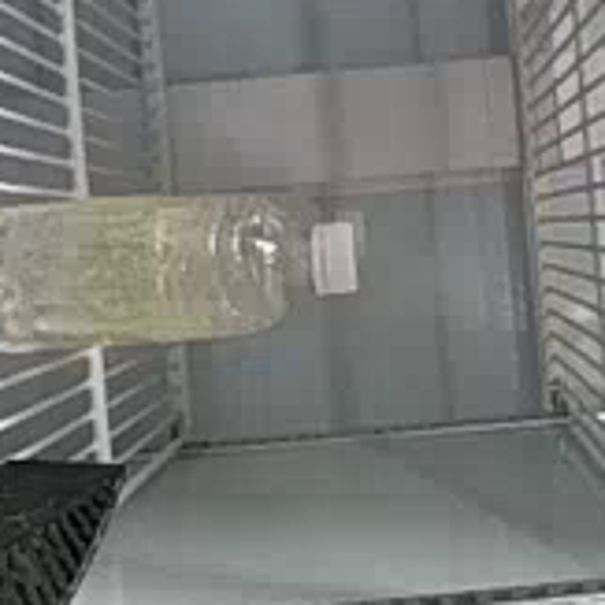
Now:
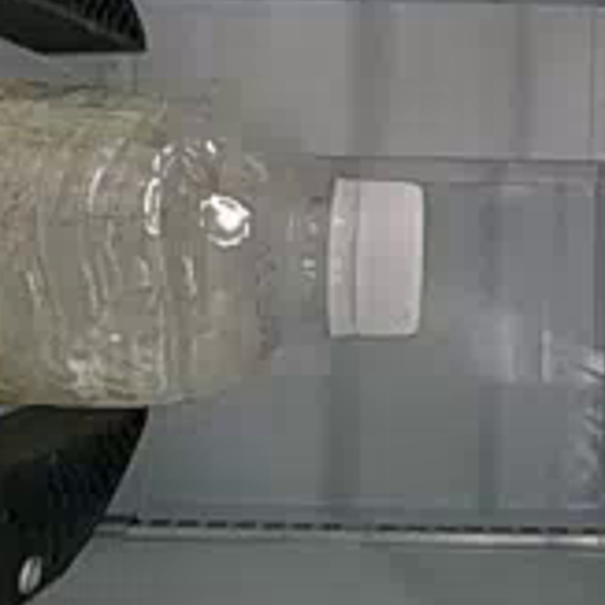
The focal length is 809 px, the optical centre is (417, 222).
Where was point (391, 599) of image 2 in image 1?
[381, 465]
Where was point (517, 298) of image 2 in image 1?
[453, 267]
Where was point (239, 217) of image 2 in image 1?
[272, 248]
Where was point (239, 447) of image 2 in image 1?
[272, 390]
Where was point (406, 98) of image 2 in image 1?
[361, 137]
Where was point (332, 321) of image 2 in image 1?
[316, 287]
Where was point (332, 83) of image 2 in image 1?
[308, 132]
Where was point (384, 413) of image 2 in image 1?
[369, 356]
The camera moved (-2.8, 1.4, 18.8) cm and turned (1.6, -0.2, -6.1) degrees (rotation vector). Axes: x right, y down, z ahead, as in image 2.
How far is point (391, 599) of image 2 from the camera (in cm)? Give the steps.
Same point in image 1: (381, 465)
Lens distortion: small
Corrected for the turn = (381, 465) rotated by (-1.6, 0.2, 6.1) degrees = (356, 485)
Disparity in y = 485 - 599 = -114 px
Pixels from centre = 485 - 222 = 263 px
Depth = (focal length · move down - pixels from centre · move ahead) / disparity = (809 · 1.4 - 263 · 18.8) / (-114) = (1132.6 - 4944.4) / (-114) = -3811.8 / (-114) = 33.4 cm
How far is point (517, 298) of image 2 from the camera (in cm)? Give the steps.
Same point in image 1: (453, 267)
Lens distortion: small
Corrected for the turn = (453, 267) rotated by (-1.6, 0.2, 6.1) degrees = (450, 293)
Disparity in x = 450 - 517 = -67 px
Pixels from centre = 450 - 417 = 33 px
Depth = (focal length · move right - pixels from centre · move ahead) / disparity = (809 · (-2.8) - 33 · 18.8) / (-67) = (-2265.2 - 620.4) / (-67) = -2885.6 / (-67) = 43.1 cm
